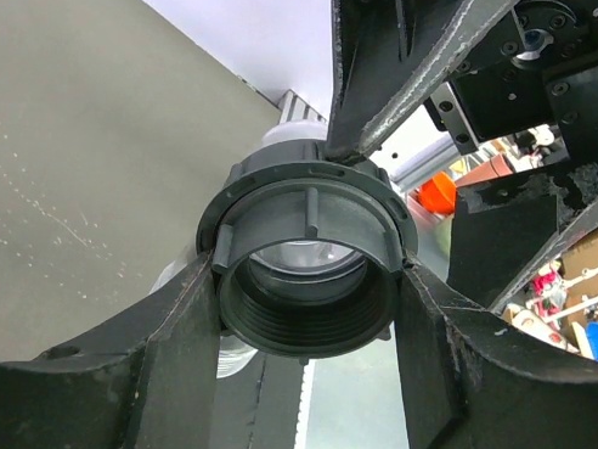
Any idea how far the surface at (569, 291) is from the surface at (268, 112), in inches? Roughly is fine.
131 inches
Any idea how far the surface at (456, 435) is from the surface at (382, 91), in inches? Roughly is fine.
3 inches
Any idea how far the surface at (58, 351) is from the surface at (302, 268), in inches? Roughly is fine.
3 inches
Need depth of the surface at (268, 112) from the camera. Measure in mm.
776 millimetres
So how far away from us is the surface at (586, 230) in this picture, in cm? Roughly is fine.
19 centimetres
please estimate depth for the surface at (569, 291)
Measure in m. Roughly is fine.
3.36 metres
